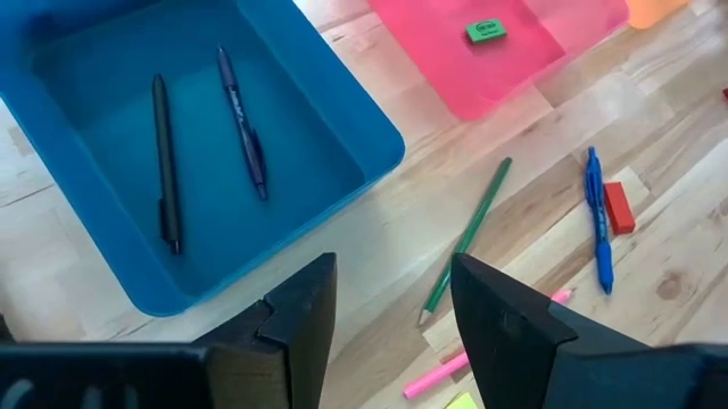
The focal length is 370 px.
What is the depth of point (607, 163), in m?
0.369
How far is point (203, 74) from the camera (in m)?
0.305
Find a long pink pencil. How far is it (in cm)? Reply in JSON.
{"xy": [456, 364], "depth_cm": 27.8}
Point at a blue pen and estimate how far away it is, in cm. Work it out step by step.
Pixel: (593, 181)
Edge pixels: (589, 147), (606, 293)
Span in the image = sqrt((606 - 589)^2 + (293 - 147)^2) = 147 px
Actual span: about 14.3 cm
Depth = focal length * actual span / span in the image = 370 * 14.3 / 147 = 36.0 cm
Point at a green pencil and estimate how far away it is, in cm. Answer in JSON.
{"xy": [438, 290], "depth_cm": 29.1}
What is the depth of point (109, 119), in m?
0.278
